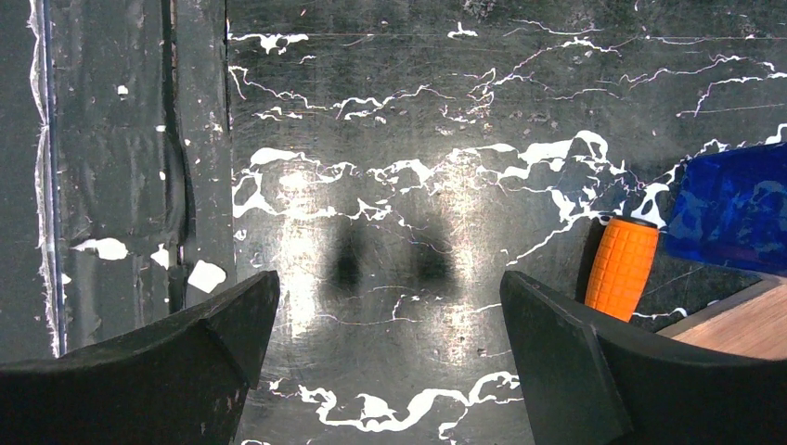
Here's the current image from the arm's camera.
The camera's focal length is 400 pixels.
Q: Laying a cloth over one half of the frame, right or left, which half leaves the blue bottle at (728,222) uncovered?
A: Left.
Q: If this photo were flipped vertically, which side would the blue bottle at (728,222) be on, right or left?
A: Right.
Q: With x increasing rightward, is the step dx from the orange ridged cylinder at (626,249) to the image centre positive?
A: No.
